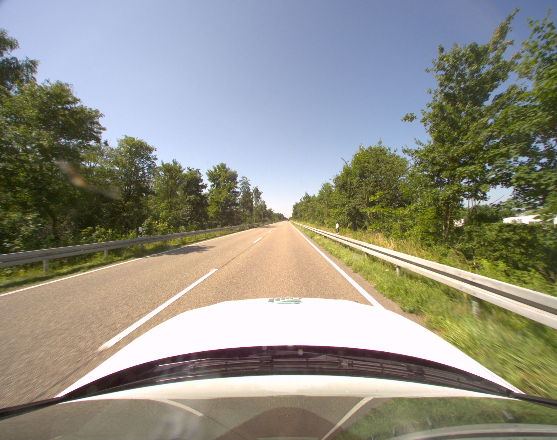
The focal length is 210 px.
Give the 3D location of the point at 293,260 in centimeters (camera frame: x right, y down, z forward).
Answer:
(41, 155, 783)

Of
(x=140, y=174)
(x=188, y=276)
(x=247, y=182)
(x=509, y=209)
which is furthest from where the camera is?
(x=247, y=182)

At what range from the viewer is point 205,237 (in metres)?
17.7

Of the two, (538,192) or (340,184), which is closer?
(538,192)

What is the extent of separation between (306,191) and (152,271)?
64849 mm

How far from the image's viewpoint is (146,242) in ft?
34.1

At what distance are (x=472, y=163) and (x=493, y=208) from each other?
2445mm

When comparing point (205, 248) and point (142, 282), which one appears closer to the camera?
point (142, 282)

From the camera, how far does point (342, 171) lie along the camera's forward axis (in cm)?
2196

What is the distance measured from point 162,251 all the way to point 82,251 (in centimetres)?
358

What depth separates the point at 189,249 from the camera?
11.1m

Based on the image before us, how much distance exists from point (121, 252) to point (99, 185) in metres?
29.5

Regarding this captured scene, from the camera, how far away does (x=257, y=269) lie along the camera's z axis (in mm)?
6455

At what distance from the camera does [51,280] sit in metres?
5.53

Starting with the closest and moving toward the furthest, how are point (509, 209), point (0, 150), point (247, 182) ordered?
point (509, 209) < point (0, 150) < point (247, 182)

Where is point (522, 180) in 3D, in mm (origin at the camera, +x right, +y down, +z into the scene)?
(7062, -1118, 6131)

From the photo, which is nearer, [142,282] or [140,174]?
[142,282]

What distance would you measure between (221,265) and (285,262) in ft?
7.35

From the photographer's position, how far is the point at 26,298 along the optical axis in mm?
4256

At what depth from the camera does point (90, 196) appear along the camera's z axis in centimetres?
1069

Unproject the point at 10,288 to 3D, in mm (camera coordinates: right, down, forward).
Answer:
(-6285, 1587, 4825)

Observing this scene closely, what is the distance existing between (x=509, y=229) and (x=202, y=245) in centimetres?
1376

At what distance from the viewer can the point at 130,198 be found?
39581mm
